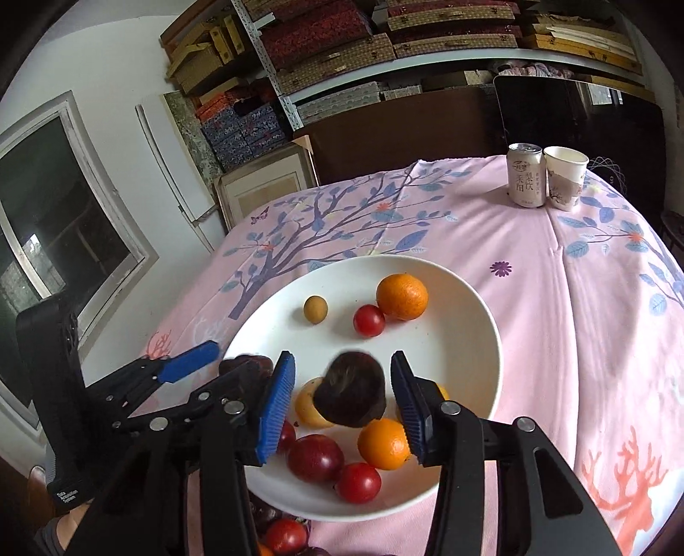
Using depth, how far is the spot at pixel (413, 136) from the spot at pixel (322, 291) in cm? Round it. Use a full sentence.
The real-world distance between the spot at pixel (413, 136) and the spot at pixel (322, 291) is approximately 98 cm.

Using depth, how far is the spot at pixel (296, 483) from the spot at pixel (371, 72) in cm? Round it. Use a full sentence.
The real-world distance between the spot at pixel (296, 483) and the spot at pixel (371, 72) is approximately 126 cm.

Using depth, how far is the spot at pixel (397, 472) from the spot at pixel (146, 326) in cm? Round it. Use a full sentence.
The real-world distance between the spot at pixel (397, 472) and the spot at pixel (146, 326) is approximately 135 cm.

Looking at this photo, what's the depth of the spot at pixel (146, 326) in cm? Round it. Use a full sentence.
From the lens, the spot at pixel (146, 326) is about 103 cm away.

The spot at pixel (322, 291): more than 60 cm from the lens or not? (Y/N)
N

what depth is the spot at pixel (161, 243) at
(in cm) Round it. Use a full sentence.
Along the camera's viewing axis, the spot at pixel (161, 243) is 114 cm out.

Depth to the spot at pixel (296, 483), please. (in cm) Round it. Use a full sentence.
Seen from the camera, the spot at pixel (296, 483) lies at a depth of 16 cm.

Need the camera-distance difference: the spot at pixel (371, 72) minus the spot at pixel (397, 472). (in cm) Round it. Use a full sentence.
Compared with the spot at pixel (397, 472), the spot at pixel (371, 72) is farther from the lens by 67 cm.

